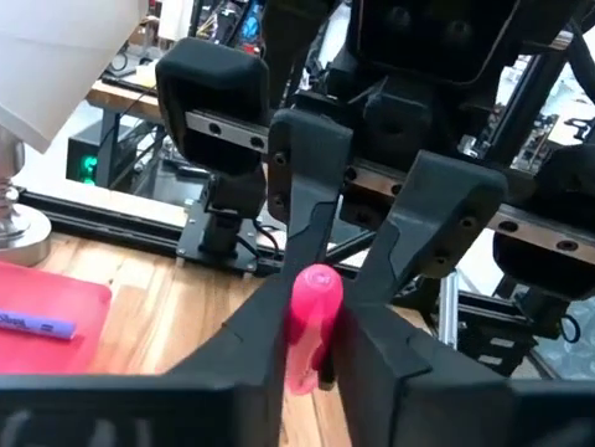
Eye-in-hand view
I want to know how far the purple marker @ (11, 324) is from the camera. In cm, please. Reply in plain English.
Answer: 39.9 cm or so.
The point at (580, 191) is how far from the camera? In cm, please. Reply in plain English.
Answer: I'd estimate 13.1 cm.
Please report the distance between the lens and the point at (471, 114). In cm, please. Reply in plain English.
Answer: Roughly 14.4 cm from the viewpoint.
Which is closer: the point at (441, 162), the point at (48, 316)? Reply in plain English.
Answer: The point at (441, 162) is closer to the camera.
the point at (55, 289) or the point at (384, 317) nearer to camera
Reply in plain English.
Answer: The point at (384, 317), I think.
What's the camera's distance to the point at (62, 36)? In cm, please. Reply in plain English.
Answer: It's about 36.2 cm away.
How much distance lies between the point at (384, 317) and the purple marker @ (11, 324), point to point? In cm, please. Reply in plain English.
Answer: It comes to 45.6 cm.
